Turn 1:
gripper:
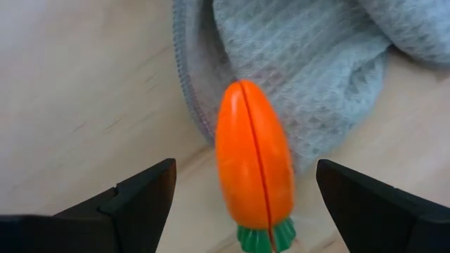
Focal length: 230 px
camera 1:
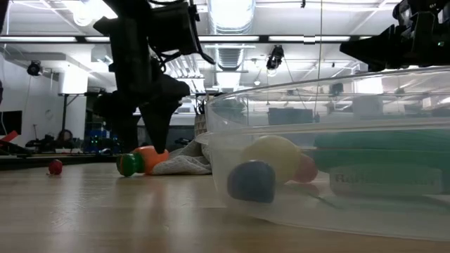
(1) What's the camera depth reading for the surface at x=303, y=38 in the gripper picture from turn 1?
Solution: 11.3 centimetres
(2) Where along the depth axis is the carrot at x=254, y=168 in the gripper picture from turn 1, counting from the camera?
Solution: 10.9 centimetres
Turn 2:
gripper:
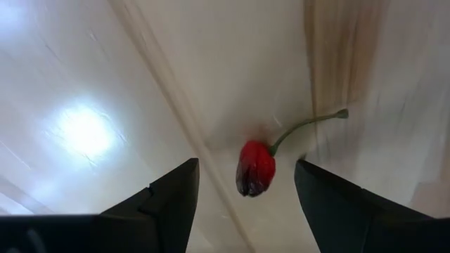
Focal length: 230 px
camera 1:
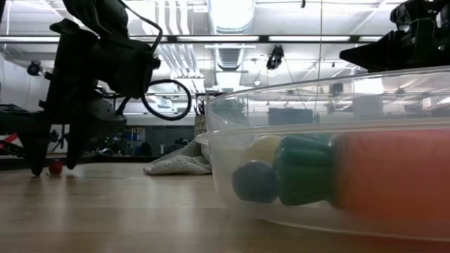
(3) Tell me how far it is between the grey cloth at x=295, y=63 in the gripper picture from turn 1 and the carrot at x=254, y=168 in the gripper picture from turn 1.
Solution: 6.0 centimetres
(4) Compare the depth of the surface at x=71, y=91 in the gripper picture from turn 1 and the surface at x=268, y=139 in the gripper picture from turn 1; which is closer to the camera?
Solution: the surface at x=268, y=139 in the gripper picture from turn 1
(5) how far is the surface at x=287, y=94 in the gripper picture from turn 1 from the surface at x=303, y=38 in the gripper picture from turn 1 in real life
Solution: 3.0 centimetres
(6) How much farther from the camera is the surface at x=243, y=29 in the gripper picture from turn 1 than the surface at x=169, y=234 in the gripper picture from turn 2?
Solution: 4.2 centimetres
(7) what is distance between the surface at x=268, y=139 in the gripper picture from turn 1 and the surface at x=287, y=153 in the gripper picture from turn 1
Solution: 1.4 centimetres
